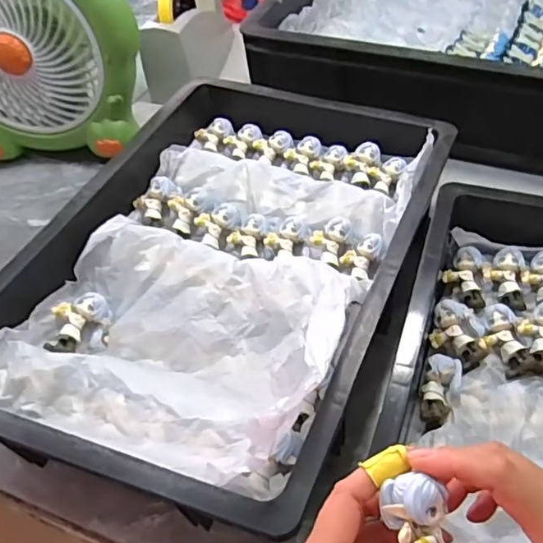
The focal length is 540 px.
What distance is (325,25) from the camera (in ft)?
2.518

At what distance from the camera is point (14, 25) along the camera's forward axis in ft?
2.149

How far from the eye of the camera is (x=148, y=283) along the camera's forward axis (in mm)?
502

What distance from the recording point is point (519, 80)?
22.87 inches

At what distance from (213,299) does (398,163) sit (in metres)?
0.247

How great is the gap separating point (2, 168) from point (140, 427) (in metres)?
0.459

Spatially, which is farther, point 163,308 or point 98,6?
point 98,6

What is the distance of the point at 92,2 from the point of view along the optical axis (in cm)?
59.5

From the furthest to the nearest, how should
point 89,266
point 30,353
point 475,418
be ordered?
point 89,266 → point 30,353 → point 475,418

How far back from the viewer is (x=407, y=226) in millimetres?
457

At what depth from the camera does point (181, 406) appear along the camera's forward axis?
39.7cm

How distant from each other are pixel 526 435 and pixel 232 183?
37.0 cm

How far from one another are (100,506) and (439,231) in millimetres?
351

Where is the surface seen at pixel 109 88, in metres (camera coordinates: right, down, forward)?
(-0.174, -0.197, 0.650)

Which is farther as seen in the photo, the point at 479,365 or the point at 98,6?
the point at 98,6

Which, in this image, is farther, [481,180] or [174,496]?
[481,180]

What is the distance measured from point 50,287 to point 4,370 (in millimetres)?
80

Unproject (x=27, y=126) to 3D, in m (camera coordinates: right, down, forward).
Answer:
(-0.273, -0.161, 0.682)

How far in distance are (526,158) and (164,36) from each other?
47.0cm

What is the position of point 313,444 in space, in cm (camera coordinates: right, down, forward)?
(2.7, 11.0, 33.5)

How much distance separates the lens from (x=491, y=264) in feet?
1.591

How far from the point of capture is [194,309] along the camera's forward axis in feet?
1.546

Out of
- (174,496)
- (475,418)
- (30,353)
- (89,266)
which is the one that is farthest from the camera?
(89,266)
